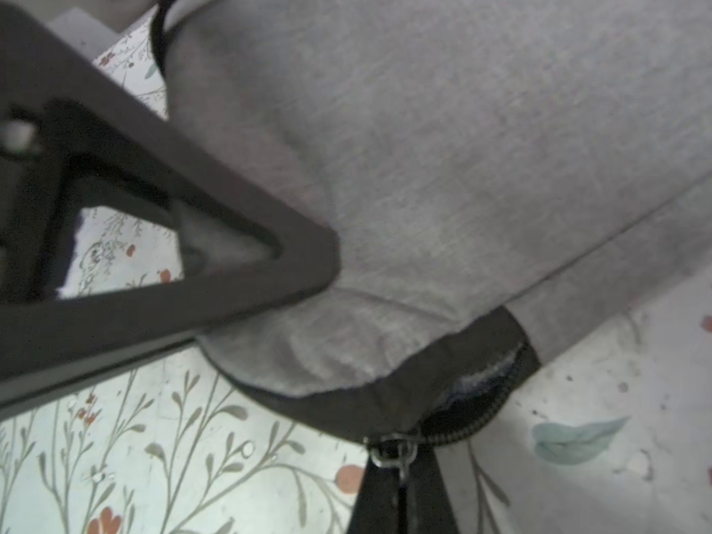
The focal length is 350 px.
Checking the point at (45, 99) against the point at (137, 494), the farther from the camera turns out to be the point at (137, 494).
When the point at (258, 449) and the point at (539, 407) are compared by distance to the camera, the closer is the point at (539, 407).
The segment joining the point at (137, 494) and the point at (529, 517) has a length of 0.138 m.
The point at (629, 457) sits 0.087 m from the camera.
